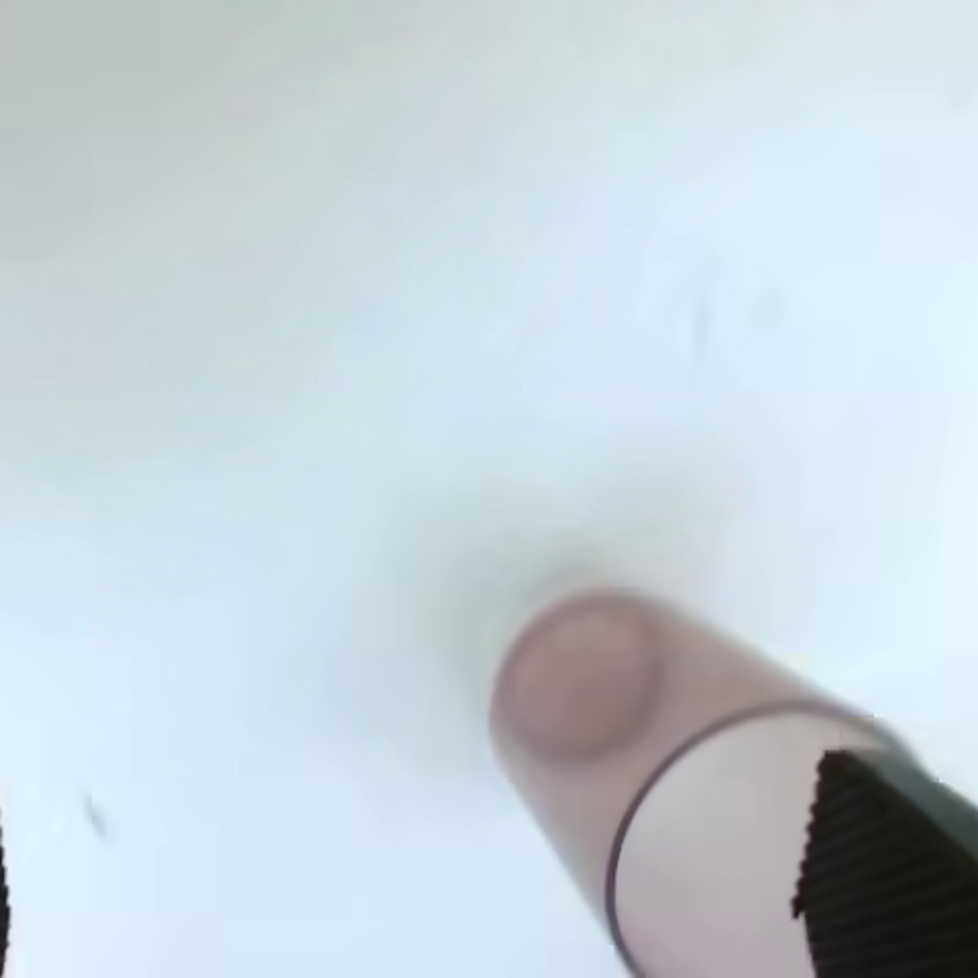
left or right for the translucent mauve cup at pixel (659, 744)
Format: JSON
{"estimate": "right"}
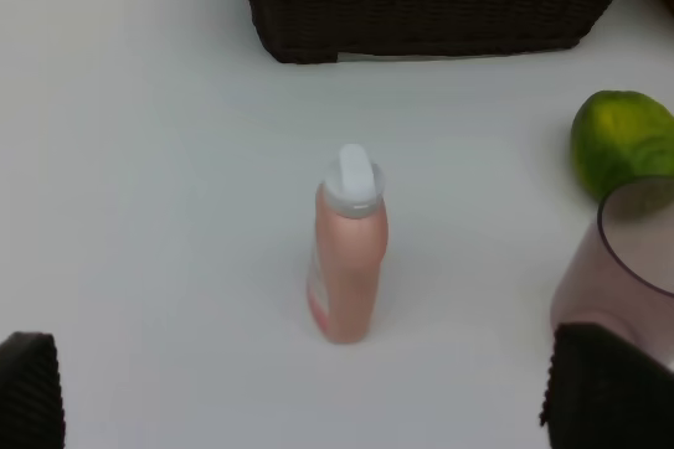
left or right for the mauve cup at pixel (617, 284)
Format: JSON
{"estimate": "right"}
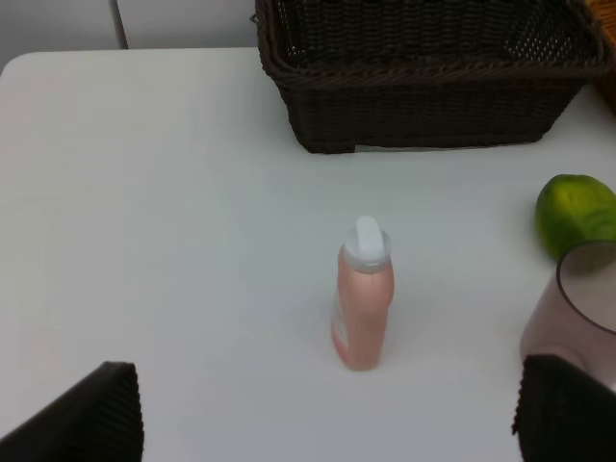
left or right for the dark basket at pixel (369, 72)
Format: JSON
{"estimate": "right"}
